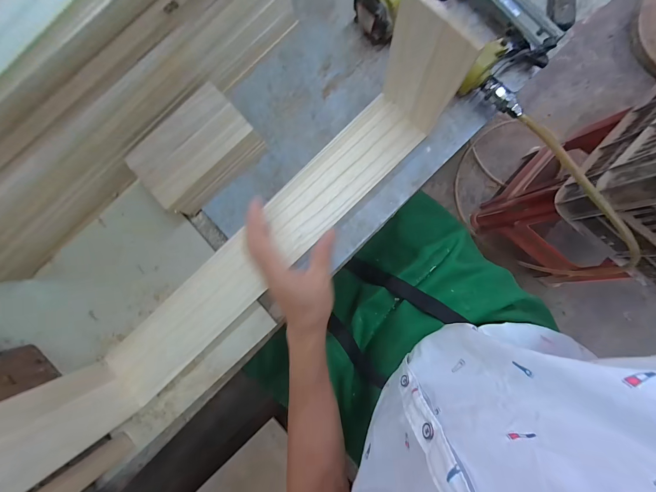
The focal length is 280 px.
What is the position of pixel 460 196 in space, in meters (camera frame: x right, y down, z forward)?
(0.489, -0.182, 1.020)

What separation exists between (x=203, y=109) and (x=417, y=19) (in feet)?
0.852

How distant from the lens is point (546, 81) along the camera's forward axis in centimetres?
104.3

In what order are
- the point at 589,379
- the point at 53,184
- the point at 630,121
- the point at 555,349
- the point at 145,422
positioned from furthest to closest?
1. the point at 630,121
2. the point at 145,422
3. the point at 53,184
4. the point at 555,349
5. the point at 589,379

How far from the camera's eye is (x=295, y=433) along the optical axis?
1.071ft

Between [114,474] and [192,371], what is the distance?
19.8cm

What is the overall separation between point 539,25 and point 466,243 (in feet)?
0.962

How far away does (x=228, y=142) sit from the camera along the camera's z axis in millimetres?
351

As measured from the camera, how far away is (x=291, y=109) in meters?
0.408

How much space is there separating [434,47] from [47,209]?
50.5cm

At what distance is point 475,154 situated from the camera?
39.79 inches

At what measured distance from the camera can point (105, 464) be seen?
0.357m

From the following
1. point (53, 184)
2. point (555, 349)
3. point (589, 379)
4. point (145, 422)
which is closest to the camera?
point (589, 379)

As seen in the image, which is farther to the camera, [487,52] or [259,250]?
[487,52]

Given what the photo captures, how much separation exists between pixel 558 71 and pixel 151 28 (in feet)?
4.460

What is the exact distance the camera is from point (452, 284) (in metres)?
0.416

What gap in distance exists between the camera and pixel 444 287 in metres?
0.417

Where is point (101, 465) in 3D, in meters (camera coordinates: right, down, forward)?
(-0.290, 0.281, 0.353)

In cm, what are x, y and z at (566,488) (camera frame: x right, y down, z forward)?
(12.9, 13.1, 14.9)

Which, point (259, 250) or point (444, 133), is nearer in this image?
point (259, 250)

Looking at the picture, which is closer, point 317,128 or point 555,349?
point 555,349

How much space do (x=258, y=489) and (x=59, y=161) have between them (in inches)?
29.98

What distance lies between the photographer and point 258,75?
16.32 inches
